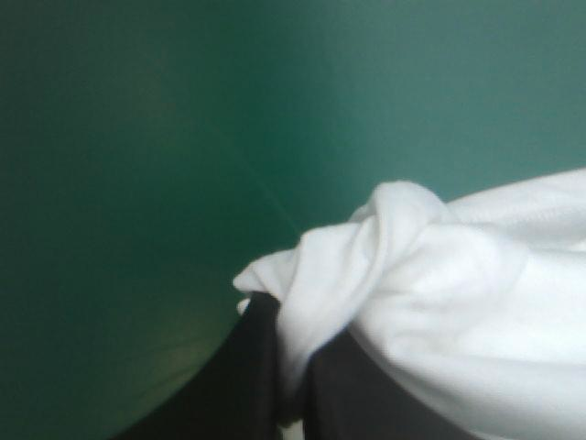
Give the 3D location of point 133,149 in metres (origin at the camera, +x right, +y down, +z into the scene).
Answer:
(-0.083, -0.025, 0.242)

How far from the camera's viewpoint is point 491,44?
0.682 ft

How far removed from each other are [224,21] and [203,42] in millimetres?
16

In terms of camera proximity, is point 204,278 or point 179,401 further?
point 204,278

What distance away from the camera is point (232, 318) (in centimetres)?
21.6

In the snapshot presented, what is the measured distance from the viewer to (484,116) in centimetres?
20.4

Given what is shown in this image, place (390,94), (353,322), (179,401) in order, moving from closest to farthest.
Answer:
(179,401)
(353,322)
(390,94)

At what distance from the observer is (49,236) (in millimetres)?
244

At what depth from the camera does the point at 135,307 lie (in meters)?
0.23

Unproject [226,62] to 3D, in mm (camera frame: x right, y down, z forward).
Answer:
(-33, -70, 237)

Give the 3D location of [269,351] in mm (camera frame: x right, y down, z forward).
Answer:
(-4, 28, 84)

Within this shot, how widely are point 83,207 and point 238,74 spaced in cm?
10.8

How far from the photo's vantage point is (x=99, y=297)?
23.2 centimetres

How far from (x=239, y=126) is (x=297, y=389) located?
0.526 ft

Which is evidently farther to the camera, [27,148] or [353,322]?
[27,148]

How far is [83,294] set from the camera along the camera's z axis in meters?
0.23

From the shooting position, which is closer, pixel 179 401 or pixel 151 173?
pixel 179 401

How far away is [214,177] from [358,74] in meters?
0.09

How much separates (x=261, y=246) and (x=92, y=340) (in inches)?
3.88

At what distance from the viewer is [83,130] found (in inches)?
9.86

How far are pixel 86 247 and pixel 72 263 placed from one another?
0.037 ft

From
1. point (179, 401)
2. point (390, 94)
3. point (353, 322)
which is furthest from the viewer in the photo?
point (390, 94)

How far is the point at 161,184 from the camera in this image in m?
0.24
